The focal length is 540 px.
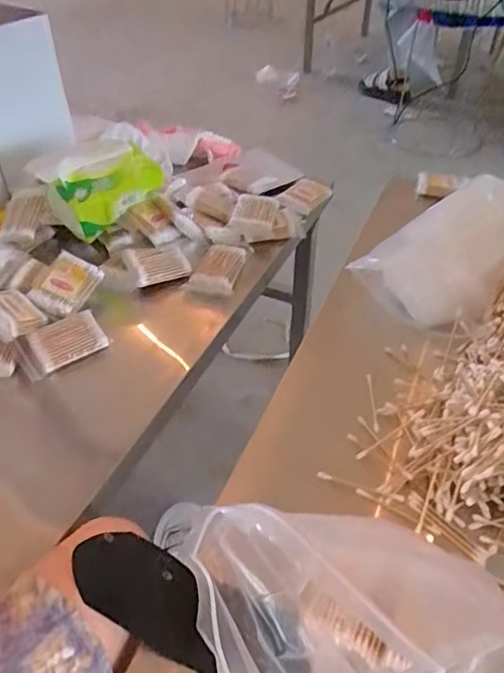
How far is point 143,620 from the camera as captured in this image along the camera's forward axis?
36.5 cm

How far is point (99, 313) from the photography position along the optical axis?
2.196 ft

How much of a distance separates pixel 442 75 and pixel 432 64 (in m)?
0.061

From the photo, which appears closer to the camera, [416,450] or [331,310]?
[416,450]

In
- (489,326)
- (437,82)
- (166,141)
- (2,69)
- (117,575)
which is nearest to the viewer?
(117,575)

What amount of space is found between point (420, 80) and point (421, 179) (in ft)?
5.533

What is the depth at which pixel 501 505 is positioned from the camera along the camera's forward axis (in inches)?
17.06

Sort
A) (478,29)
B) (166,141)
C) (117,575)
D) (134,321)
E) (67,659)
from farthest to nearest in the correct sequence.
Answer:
(478,29), (166,141), (134,321), (117,575), (67,659)

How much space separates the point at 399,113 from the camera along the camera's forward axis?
2.403 metres

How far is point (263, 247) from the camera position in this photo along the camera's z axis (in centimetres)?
75.5

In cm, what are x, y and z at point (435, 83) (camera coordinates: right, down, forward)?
(75.1, -103.8, 221.5)

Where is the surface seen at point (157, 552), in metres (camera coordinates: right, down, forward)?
(-0.070, 0.160, 0.401)

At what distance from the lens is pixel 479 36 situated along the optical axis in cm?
191.0

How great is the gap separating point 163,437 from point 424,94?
74.96 inches

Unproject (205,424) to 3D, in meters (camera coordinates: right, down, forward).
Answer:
(-0.101, 0.190, 1.168)

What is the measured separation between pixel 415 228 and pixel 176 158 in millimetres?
482

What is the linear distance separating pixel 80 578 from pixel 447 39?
220.8cm

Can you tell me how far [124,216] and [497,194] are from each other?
47.6 centimetres

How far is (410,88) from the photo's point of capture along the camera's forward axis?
7.543 feet

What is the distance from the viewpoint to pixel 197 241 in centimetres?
72.2

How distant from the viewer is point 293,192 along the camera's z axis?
32.99 inches

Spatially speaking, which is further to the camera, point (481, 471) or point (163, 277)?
point (163, 277)

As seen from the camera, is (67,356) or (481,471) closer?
(481,471)
